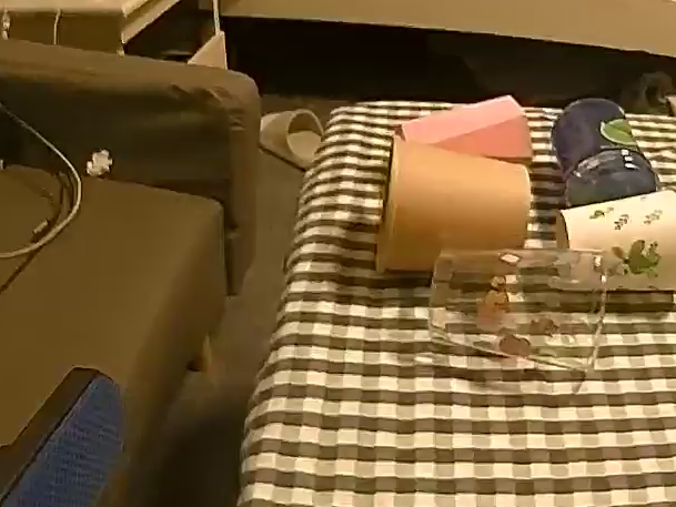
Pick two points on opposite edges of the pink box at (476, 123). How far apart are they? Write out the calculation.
Physical size ≈ 8.8 cm
Edges: (415, 117), (529, 130)
Apparent size = √((529 − 415)² + (130 − 117)²) = 115 px
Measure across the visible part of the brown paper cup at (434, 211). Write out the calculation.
Physical size ≈ 8.9 cm
Edges: (384, 203), (526, 226)
Apparent size = √((526 − 384)² + (226 − 203)²) = 144 px
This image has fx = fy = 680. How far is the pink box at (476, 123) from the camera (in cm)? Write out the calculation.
Distance from the camera = focal length × physical size ÷ apparent size = 680 × 8.8 ÷ 115 = 52.0 cm
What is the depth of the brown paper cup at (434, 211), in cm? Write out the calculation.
Distance from the camera = focal length × physical size ÷ apparent size = 680 × 8.9 ÷ 144 = 42.0 cm
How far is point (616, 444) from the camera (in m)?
0.343
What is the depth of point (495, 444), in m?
0.343
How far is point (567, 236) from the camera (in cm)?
42.2
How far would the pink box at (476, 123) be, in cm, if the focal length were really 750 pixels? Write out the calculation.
Distance from the camera = focal length × physical size ÷ apparent size = 750 × 8.8 ÷ 115 = 57.4 cm
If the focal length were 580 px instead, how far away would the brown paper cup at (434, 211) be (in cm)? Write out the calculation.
Distance from the camera = focal length × physical size ÷ apparent size = 580 × 8.9 ÷ 144 = 35.8 cm
